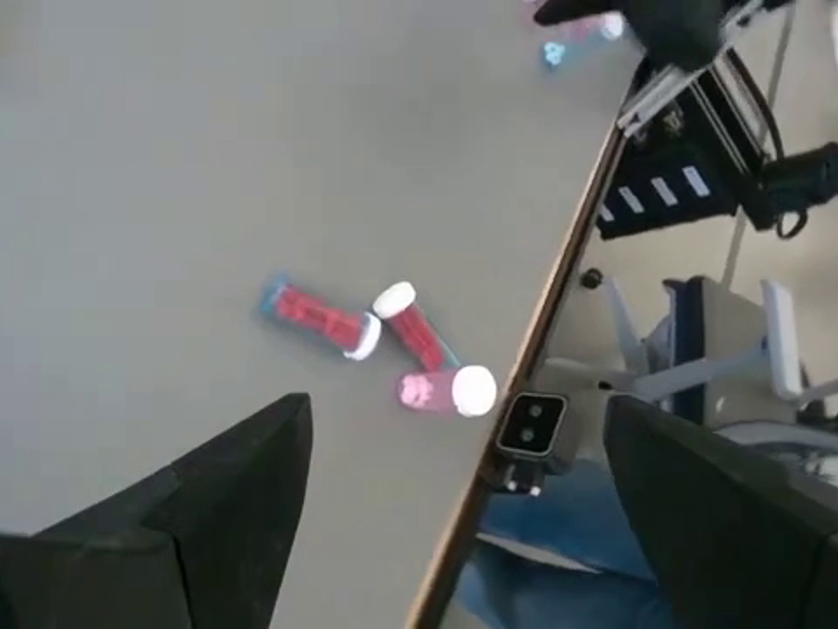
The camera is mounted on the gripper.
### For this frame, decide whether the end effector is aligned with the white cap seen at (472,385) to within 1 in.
no

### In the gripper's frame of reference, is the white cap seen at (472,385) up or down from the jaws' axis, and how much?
3.2 in down

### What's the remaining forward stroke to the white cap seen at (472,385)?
~7.0 in

